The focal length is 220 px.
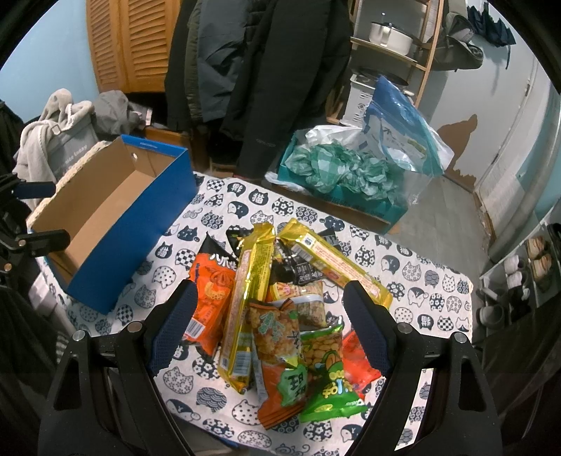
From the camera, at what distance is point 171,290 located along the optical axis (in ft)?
0.98

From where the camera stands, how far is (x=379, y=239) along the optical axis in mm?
381

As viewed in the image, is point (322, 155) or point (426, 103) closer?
point (322, 155)

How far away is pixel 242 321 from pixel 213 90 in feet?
2.05

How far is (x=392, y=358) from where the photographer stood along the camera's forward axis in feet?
0.19

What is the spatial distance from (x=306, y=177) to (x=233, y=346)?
0.38 meters

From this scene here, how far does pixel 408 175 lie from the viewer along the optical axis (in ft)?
1.27

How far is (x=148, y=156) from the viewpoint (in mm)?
400

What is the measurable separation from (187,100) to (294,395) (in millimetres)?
784

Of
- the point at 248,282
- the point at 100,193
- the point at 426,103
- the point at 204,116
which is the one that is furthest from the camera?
the point at 426,103

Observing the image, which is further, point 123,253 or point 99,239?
point 99,239

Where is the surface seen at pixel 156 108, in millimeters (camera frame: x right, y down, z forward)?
(-608, -624, 897)

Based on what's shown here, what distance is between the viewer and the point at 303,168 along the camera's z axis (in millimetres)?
481

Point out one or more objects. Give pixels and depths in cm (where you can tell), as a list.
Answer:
- orange bag (210, 298): 25.0 cm
- orange-green bag (277, 350): 21.0 cm
- empty blue cardboard box (115, 214)
- blue plastic bag (399, 123): 34.4 cm
- green peanut bag (329, 370): 20.1 cm

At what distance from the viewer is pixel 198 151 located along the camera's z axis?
0.91 meters

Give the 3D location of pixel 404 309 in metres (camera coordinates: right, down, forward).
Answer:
(0.242, 0.151, 0.320)

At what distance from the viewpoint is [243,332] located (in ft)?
0.76

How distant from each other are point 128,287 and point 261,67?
51.6 centimetres
